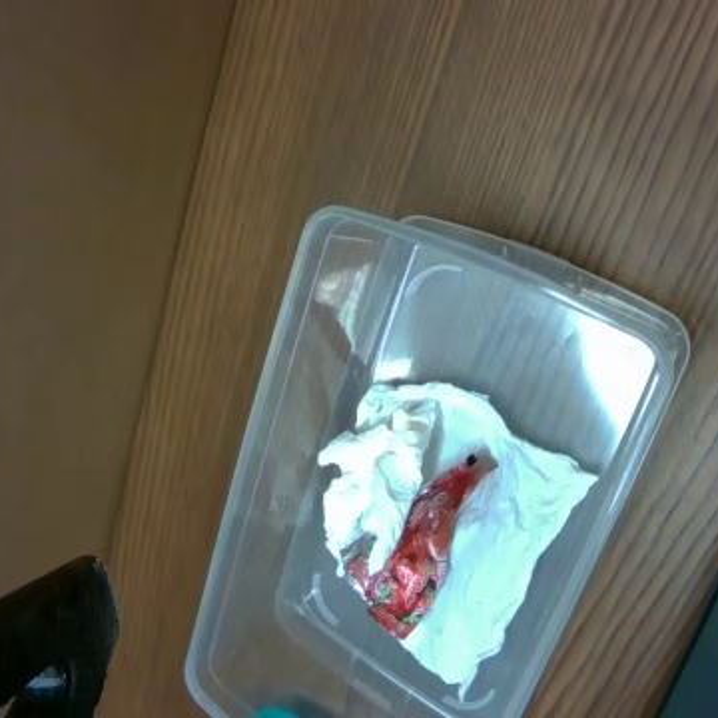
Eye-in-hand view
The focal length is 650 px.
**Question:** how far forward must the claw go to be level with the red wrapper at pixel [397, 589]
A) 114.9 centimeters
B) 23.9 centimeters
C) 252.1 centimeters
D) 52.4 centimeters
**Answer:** B

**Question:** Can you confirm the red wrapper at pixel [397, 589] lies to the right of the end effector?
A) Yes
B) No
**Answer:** B

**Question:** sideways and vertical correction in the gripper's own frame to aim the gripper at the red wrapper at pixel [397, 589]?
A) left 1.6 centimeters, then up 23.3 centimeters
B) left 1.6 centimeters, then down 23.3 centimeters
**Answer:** B

